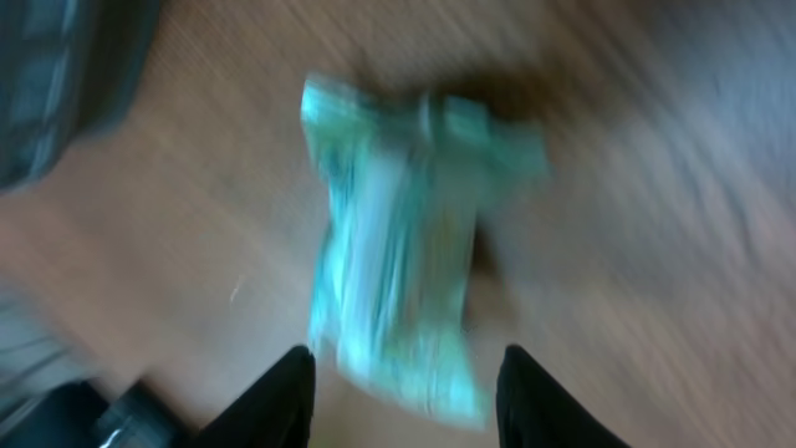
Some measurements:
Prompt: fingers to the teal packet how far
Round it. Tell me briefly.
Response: The fingertips are 0.06 metres from the teal packet.

